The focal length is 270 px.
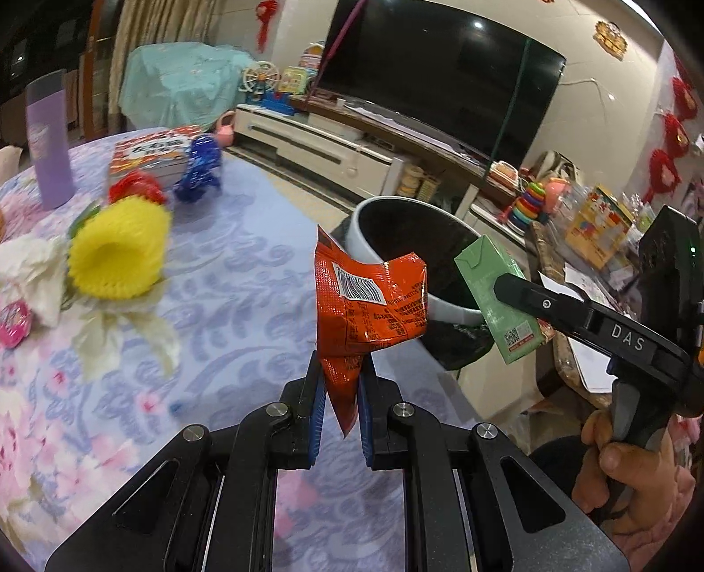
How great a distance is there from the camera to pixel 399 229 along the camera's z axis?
14.77 inches

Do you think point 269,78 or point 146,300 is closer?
point 146,300

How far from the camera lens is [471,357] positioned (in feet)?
0.808

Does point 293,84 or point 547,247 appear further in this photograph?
point 293,84

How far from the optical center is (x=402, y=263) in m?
0.124

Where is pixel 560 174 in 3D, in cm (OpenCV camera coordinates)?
(94.4, -50.0, 89.1)

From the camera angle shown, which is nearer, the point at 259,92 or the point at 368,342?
the point at 368,342

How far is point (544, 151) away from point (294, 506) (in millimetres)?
1517

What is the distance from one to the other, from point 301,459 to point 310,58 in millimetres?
1956

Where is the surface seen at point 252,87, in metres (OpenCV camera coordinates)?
(-0.624, -1.295, 1.350)

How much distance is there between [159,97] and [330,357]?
6.212 feet

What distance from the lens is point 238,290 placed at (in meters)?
0.200

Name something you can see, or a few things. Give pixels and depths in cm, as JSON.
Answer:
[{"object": "table", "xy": [245, 246], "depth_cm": 23.3}]

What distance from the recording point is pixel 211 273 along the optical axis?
0.668 feet

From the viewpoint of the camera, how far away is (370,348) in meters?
0.092

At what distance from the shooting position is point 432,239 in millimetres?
384

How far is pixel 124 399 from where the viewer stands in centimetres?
11.5

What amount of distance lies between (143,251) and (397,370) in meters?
0.200
